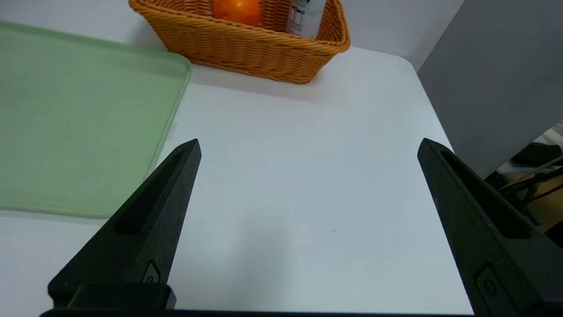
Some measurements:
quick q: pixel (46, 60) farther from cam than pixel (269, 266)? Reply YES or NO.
YES

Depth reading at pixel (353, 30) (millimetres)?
551 millimeters

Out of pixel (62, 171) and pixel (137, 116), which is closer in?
pixel (62, 171)

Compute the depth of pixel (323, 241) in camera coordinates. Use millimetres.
292 millimeters

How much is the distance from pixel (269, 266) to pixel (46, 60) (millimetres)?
391 millimeters

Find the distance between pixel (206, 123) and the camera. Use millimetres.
360 millimeters

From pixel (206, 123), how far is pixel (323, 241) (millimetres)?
201 millimeters

